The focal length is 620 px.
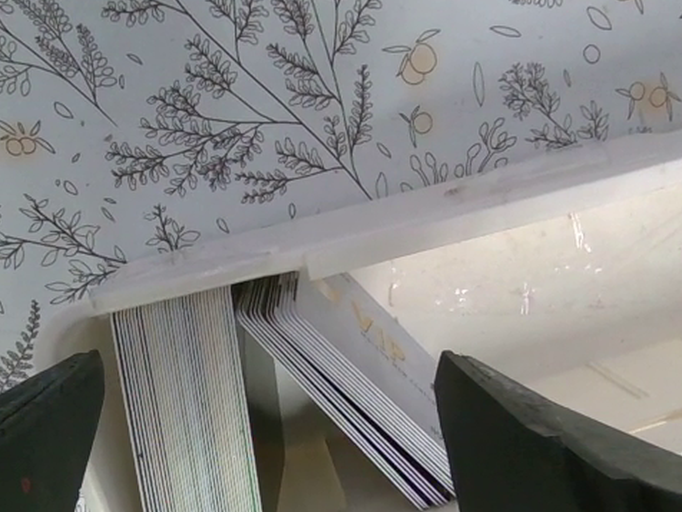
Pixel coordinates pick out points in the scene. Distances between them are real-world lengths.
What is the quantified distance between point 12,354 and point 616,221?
0.219 meters

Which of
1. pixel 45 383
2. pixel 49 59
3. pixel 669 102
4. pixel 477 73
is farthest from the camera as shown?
pixel 669 102

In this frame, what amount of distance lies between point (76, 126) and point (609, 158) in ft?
0.546

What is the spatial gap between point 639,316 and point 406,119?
123 millimetres

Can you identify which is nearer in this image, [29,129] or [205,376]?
[205,376]

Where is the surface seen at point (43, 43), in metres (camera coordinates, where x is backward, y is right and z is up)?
(-0.179, -0.089, 0.063)

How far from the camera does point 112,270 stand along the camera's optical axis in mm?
198

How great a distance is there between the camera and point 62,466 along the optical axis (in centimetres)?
11.4

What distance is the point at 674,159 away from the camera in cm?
16.9

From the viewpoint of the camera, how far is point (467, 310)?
22.9 cm

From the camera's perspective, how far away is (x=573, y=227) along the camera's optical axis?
9.14 inches

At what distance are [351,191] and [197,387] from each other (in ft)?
0.289

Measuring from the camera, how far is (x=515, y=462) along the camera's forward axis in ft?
0.342

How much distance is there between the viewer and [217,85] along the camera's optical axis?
0.637 feet

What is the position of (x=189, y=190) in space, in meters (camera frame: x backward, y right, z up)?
(-0.199, -0.050, 0.021)

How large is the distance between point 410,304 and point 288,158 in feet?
0.221

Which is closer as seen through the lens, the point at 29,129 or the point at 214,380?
the point at 214,380

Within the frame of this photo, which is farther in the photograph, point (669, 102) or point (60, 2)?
point (669, 102)

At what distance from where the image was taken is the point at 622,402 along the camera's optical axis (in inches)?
8.67

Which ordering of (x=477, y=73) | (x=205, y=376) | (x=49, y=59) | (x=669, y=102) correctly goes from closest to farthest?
(x=205, y=376) → (x=49, y=59) → (x=477, y=73) → (x=669, y=102)

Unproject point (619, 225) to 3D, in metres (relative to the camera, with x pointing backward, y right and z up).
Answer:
(-0.237, 0.101, 0.011)

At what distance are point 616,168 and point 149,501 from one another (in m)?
0.157

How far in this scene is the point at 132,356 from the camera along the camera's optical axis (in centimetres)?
15.1
